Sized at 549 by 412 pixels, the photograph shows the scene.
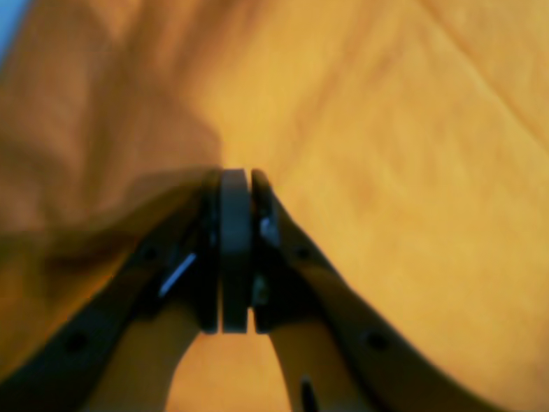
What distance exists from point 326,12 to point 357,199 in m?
0.066

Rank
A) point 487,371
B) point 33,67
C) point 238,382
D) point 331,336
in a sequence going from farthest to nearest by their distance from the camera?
1. point 487,371
2. point 238,382
3. point 33,67
4. point 331,336

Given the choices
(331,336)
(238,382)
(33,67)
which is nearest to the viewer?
(331,336)

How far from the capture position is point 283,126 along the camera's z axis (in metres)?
0.132

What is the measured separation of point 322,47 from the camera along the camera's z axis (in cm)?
13.3

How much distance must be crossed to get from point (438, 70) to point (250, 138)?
0.268ft

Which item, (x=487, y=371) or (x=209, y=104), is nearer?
(x=209, y=104)

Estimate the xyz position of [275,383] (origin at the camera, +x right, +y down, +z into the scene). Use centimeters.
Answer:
(0.0, 7.2, 15.2)

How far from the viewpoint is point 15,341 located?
0.106 m

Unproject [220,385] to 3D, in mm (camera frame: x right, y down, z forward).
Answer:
(-21, 68, 141)

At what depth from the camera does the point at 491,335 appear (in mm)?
201

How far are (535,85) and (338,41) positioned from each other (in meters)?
0.101

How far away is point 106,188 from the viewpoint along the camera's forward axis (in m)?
0.111

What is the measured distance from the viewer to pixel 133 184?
0.115 meters

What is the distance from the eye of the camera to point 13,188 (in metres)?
0.099

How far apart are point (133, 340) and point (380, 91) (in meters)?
0.122

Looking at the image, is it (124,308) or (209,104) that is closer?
(124,308)

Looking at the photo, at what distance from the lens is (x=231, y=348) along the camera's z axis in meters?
0.140

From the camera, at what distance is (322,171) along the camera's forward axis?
142 mm

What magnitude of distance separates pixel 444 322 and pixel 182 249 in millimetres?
147

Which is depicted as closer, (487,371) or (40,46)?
(40,46)

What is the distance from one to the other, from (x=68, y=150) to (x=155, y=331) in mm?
61

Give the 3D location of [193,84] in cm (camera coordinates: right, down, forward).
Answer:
(-2.5, -3.8, 11.7)
